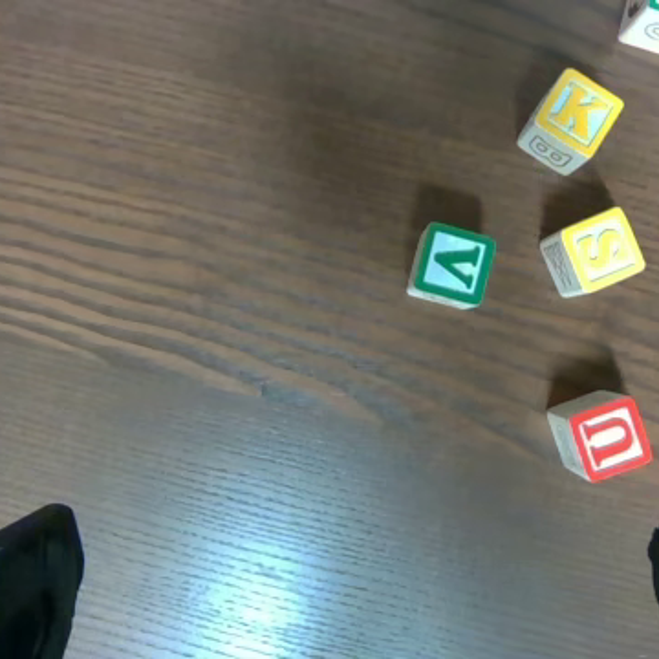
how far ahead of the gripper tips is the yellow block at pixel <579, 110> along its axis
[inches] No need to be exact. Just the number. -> 8
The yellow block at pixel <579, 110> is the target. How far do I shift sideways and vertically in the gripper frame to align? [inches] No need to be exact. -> 4 right, 2 up
